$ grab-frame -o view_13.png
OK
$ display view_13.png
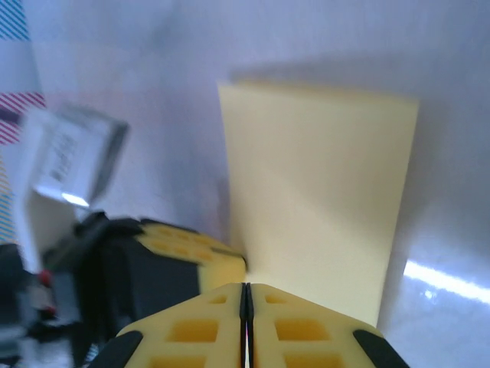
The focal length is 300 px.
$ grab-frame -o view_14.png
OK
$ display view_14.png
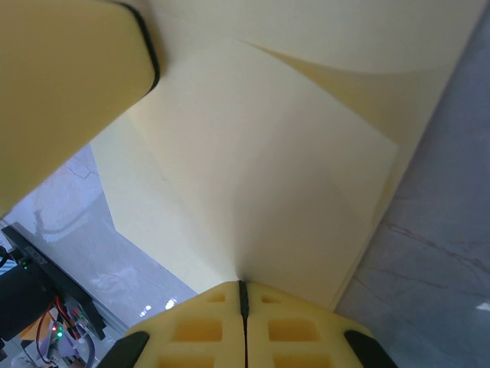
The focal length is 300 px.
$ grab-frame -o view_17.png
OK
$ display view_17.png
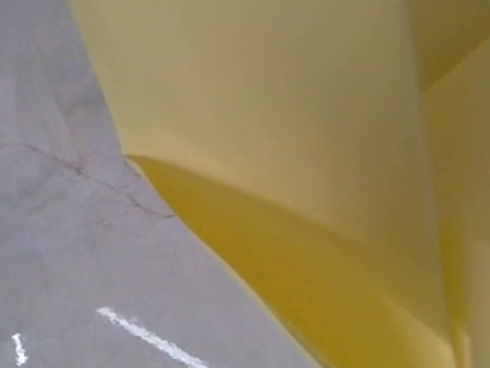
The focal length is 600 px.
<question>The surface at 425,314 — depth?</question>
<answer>around 135 millimeters</answer>
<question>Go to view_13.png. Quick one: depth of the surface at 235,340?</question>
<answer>around 60 millimeters</answer>
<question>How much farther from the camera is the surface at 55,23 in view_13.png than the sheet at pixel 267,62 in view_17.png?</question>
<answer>222 millimeters</answer>
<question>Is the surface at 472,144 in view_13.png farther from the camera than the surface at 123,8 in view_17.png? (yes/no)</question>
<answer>no</answer>
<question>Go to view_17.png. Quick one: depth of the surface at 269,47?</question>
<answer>around 135 millimeters</answer>
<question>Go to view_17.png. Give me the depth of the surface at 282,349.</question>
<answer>around 158 millimeters</answer>
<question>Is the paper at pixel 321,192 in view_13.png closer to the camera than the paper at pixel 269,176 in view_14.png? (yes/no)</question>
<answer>no</answer>
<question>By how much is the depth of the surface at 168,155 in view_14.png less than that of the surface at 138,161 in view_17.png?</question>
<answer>80 millimeters</answer>
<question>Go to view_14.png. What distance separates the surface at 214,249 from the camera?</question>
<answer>around 93 millimeters</answer>
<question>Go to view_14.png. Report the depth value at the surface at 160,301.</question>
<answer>around 154 millimeters</answer>
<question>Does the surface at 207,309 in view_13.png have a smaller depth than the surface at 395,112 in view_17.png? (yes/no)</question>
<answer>yes</answer>
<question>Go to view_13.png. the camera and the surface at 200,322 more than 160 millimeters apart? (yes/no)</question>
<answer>no</answer>
